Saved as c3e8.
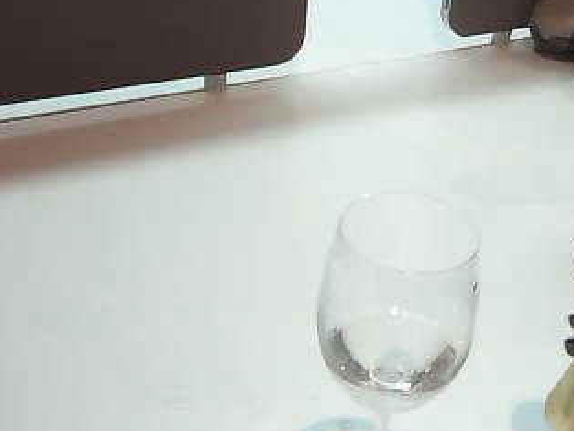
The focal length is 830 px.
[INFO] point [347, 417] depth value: 21.5 in
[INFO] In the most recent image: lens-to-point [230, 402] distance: 21.8 in
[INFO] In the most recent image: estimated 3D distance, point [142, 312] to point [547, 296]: 12.5 in
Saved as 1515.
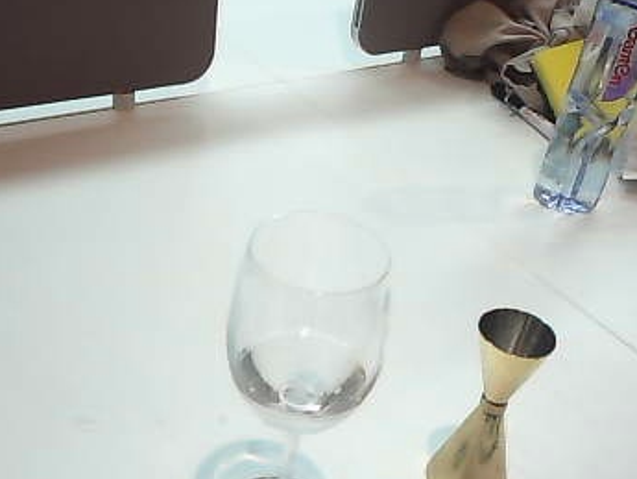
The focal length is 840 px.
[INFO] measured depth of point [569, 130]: 31.6 in
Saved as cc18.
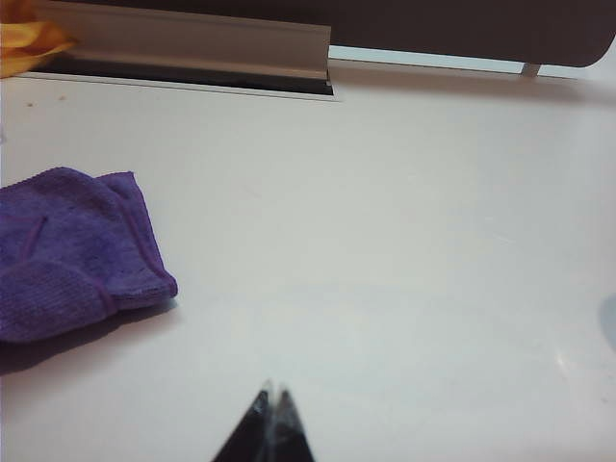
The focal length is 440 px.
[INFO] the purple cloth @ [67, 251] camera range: 10.6 in
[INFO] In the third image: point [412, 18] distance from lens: 23.9 in
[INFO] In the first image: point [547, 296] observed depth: 25.8 in
